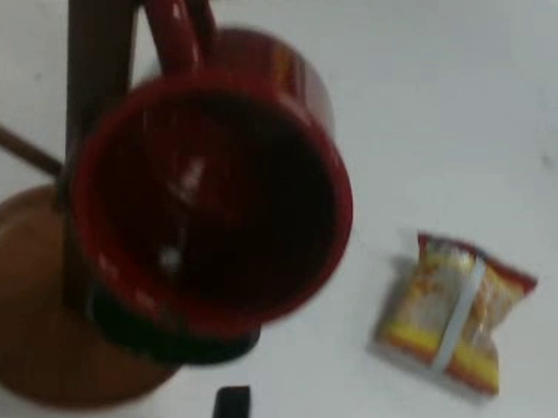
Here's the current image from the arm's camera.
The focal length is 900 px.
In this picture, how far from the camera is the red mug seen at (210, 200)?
Approximately 0.374 m.
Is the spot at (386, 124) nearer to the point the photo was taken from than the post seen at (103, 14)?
No.
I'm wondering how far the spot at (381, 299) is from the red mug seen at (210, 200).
Approximately 0.232 m.
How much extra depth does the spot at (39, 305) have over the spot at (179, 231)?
Approximately 0.149 m.
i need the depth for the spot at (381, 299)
Approximately 0.577 m.
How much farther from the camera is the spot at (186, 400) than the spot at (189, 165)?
Approximately 0.152 m.
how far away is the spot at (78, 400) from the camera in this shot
Approximately 0.499 m.
